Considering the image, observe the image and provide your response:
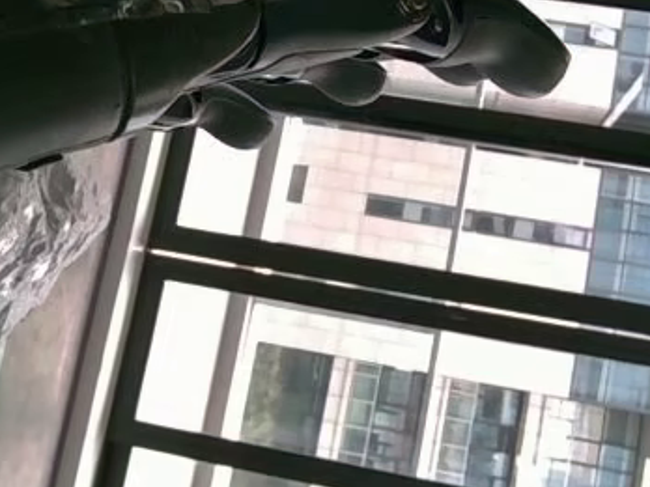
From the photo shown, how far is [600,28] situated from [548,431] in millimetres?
1409

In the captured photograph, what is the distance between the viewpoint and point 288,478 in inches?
109.45

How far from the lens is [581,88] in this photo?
2816 millimetres

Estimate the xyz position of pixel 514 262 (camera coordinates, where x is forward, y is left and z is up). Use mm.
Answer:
(2783, -658, -65)

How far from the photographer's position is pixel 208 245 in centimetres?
297.0

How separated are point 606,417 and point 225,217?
4.943 feet

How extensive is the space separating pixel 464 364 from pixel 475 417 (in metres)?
0.178

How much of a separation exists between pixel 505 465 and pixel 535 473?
99mm

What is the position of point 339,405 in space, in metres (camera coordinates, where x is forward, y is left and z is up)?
(2.788, -0.051, -0.562)

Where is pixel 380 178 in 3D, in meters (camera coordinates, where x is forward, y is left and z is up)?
(2.932, -0.202, 0.236)

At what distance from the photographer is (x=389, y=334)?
2.803 m

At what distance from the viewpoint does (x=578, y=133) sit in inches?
109.60

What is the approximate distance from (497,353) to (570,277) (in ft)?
1.187

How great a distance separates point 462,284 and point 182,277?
1.012 m

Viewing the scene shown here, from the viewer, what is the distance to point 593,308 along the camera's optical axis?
2684mm

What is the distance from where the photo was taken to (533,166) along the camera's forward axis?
9.269ft

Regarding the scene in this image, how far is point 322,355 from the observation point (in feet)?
9.292

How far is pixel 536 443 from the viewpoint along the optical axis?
264.8cm
